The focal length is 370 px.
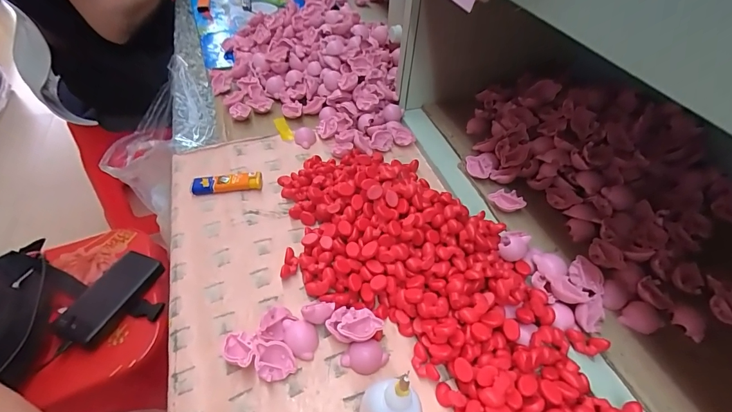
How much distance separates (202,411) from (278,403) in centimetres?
5.7

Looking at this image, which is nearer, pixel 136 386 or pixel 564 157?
pixel 564 157

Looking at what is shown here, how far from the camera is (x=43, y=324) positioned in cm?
56.2

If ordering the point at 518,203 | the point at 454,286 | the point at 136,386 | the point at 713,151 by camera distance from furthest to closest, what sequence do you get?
1. the point at 136,386
2. the point at 713,151
3. the point at 518,203
4. the point at 454,286

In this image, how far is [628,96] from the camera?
0.459 metres

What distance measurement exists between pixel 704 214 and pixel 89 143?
4.253 feet

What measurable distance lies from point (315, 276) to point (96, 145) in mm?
984

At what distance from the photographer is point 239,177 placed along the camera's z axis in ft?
1.443

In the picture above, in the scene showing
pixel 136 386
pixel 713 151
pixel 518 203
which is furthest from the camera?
pixel 136 386

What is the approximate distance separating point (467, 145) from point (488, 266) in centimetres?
22.3

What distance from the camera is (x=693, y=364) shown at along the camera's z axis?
0.311 meters

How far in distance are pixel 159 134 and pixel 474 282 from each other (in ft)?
2.548

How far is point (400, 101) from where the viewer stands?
54.7cm

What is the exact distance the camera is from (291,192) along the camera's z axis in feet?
1.390

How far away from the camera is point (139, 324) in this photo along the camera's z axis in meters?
0.585

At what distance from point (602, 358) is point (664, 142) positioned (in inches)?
11.32

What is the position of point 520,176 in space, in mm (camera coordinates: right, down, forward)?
(186, -35, 448)

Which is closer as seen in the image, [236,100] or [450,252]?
[450,252]

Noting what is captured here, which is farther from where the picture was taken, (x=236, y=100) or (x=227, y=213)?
(x=236, y=100)

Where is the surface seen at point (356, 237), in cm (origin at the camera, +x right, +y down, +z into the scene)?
(-1.0, 3.1, 36.6)

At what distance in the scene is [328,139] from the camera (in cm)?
51.5

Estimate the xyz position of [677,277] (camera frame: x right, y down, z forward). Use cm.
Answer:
(29.6, 6.8, 35.3)

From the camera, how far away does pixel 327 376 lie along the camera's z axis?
29.8 centimetres
